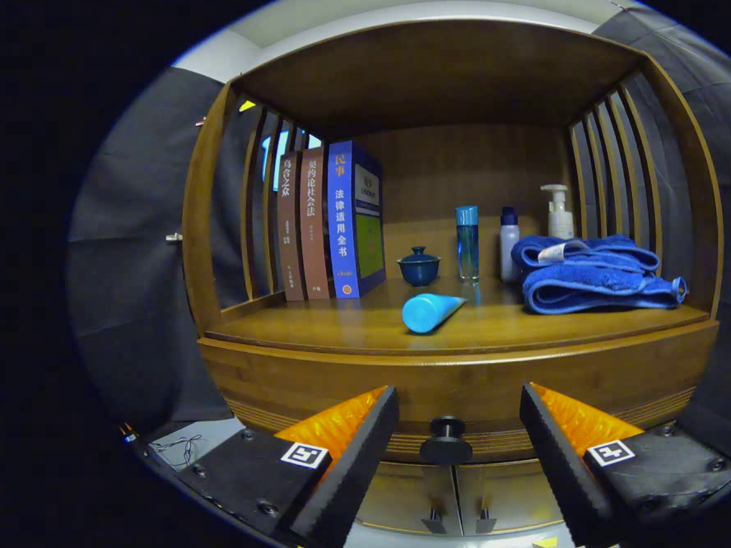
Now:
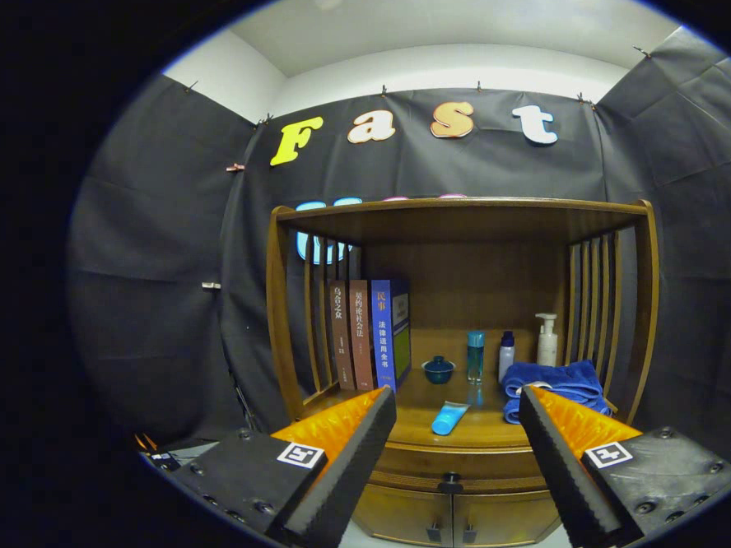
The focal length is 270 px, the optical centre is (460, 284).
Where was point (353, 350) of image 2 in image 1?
[302, 237]
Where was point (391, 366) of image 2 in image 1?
[352, 256]
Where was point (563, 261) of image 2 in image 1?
[563, 145]
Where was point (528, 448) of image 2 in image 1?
[582, 340]
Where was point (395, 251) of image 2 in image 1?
[364, 139]
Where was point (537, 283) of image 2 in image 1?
[537, 165]
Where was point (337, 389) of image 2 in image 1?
[280, 300]
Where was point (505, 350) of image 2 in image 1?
[506, 230]
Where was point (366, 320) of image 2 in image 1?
[320, 193]
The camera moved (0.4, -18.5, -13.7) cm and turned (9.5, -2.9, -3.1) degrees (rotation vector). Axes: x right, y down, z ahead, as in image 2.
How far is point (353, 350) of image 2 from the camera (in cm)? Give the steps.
In image 1: (302, 237)
Lens distortion: too large to triangulate
Estimated depth ≈ 50.5 cm
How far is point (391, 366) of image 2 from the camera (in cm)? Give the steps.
In image 1: (352, 256)
Lens distortion: too large to triangulate
Estimated depth ≈ 50.5 cm
